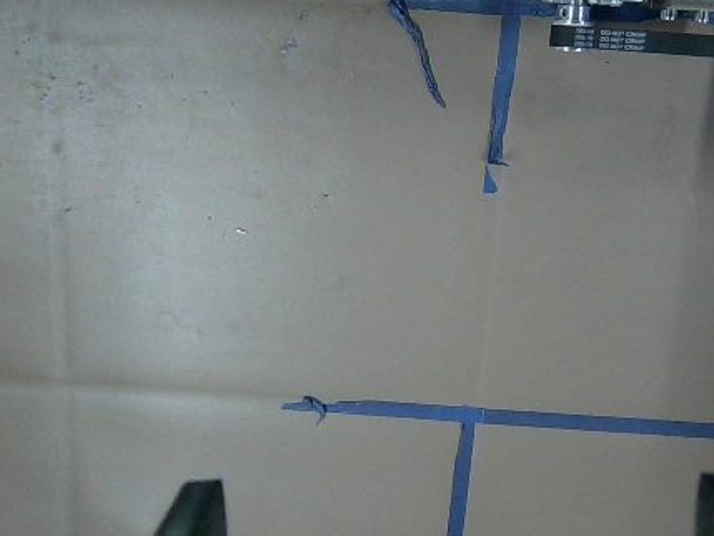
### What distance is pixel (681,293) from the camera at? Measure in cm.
about 44 cm

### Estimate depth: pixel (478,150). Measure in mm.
about 422 mm

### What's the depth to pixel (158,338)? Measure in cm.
about 47 cm

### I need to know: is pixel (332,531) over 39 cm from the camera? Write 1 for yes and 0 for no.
1

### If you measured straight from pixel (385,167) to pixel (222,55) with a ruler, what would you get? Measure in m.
about 0.11 m

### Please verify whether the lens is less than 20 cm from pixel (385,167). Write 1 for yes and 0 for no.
0

